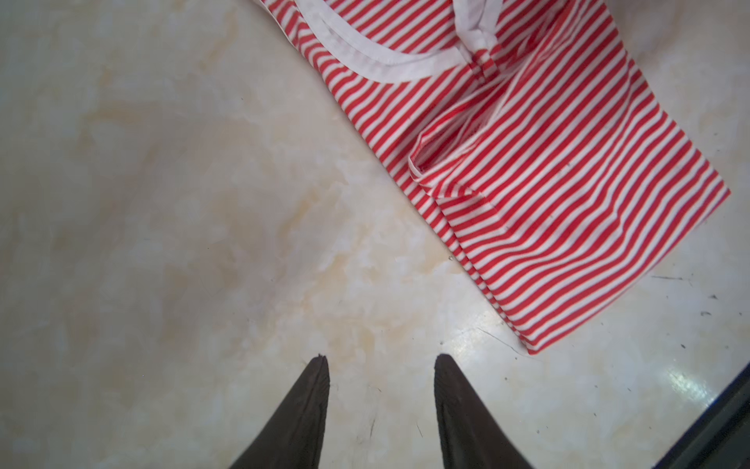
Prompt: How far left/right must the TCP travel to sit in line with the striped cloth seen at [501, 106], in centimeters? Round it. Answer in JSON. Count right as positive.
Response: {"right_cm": 10}

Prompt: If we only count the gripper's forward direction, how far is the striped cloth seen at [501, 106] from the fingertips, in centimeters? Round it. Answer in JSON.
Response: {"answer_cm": 15}

